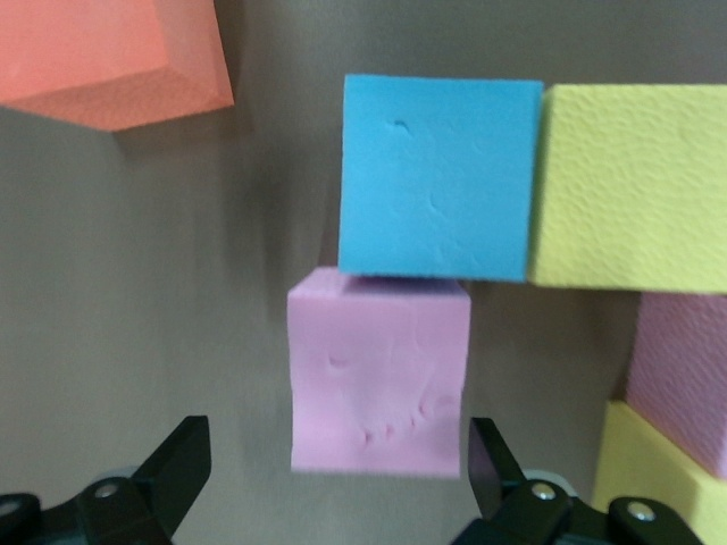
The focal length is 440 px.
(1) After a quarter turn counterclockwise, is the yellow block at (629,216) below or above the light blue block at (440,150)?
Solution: above
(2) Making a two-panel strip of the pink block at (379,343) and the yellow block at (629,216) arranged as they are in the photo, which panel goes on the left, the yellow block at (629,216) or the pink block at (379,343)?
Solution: the pink block
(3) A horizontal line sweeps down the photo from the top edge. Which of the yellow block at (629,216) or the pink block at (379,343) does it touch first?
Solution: the yellow block
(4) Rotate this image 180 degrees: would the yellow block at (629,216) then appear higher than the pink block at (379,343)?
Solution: no
